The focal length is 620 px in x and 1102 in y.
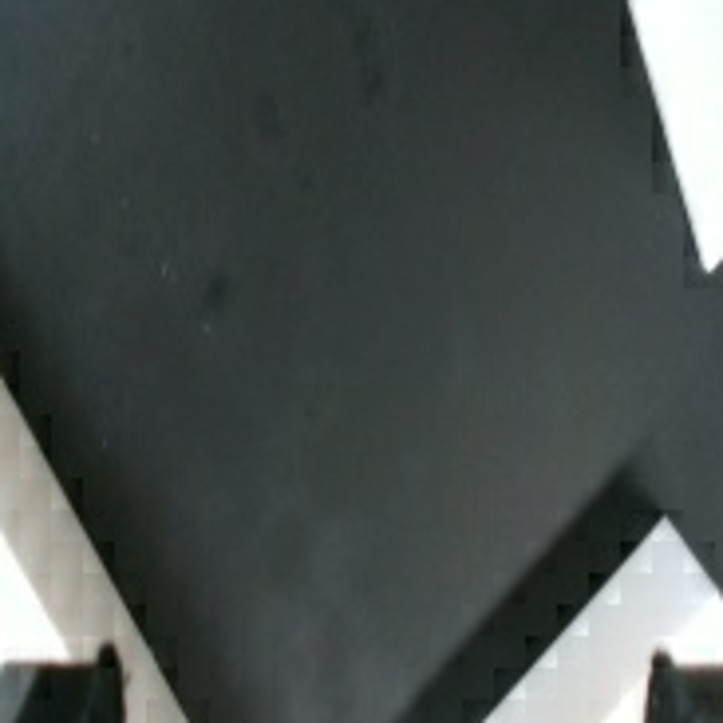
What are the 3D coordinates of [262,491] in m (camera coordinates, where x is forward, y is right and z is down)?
(0.198, -0.032, 0.024)

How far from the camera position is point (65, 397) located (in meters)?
0.189

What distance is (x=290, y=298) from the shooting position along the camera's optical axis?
189 mm

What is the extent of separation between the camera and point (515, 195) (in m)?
0.190

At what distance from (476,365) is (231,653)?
3.81 inches

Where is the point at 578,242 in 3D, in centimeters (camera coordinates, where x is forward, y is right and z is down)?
(19.4, 6.6, -2.0)

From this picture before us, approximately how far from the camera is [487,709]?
217 millimetres

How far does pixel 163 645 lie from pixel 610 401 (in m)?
0.152

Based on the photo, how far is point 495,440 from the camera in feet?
0.662

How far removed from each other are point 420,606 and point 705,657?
84mm

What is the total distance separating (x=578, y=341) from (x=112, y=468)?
0.485ft

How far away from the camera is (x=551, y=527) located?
8.20 inches

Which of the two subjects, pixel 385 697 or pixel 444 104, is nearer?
pixel 444 104

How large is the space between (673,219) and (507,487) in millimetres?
68

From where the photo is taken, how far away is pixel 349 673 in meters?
0.211

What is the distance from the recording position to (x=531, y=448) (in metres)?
0.203

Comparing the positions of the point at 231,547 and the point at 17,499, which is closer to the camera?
the point at 17,499

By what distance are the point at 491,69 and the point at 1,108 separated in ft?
0.459

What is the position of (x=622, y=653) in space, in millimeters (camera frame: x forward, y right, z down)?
(194, 80, 51)

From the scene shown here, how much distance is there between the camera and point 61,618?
6.83 inches

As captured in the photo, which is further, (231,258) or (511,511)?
(511,511)
